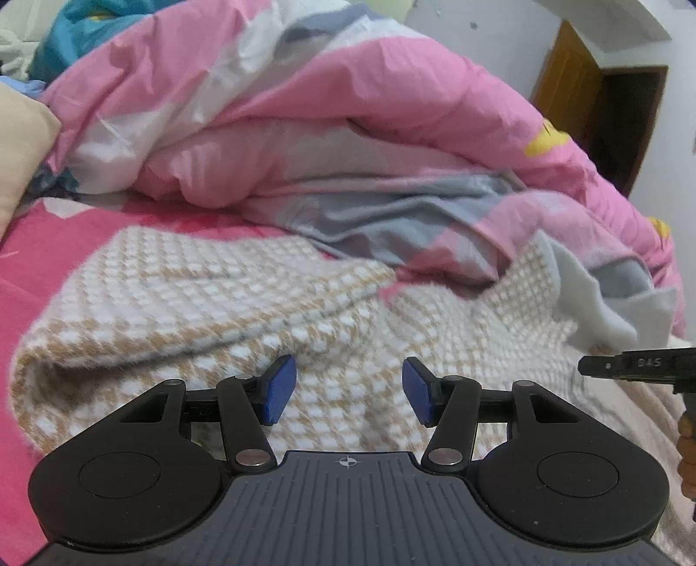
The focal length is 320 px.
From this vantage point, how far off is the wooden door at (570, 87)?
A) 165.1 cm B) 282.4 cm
A
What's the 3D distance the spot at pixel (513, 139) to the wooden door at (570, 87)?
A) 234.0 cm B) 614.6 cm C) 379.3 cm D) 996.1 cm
A
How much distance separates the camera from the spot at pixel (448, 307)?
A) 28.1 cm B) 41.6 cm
A
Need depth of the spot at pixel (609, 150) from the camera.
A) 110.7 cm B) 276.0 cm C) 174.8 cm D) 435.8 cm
C
